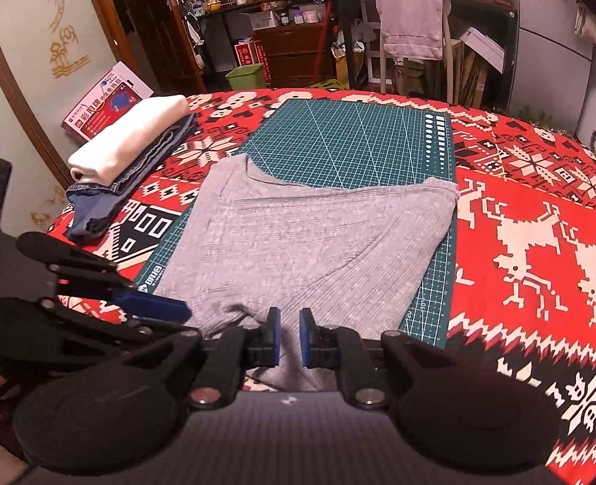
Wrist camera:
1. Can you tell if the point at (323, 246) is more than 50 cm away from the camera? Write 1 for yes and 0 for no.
0
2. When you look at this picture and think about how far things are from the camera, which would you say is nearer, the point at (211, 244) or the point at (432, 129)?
the point at (211, 244)
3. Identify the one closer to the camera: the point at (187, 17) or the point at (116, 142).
the point at (116, 142)
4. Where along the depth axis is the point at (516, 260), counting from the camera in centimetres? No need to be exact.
20 cm
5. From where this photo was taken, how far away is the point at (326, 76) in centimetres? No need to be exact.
154 cm
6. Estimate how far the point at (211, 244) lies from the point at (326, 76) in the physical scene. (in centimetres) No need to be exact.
169 cm
